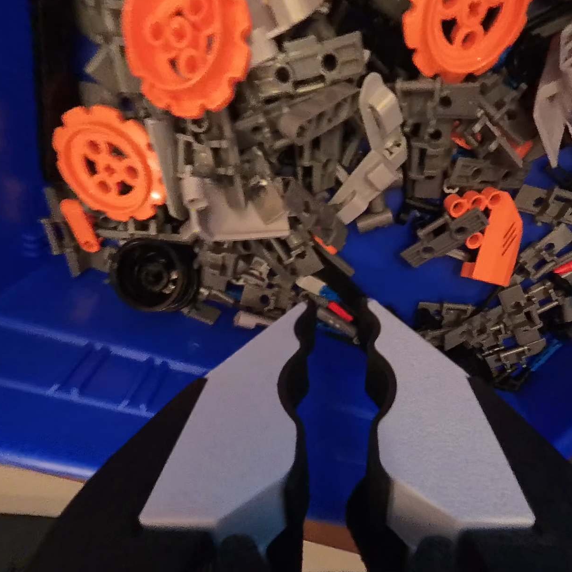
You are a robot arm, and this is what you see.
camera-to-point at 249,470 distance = 2.7 inches
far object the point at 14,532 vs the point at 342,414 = The point at 14,532
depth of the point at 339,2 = 4.9 inches
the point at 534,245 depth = 6.6 inches
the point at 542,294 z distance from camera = 7.1 inches
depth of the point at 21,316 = 6.5 inches
